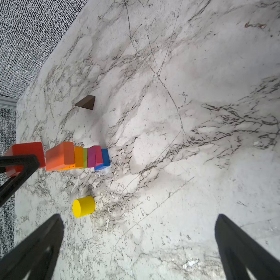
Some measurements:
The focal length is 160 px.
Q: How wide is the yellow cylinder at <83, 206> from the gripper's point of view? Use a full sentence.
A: A gripper closing on the yellow cylinder at <83, 206> needs an opening of about 1.6 in.
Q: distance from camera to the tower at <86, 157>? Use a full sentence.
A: From the viewpoint of this photo, the tower at <86, 157> is 9.7 in away.
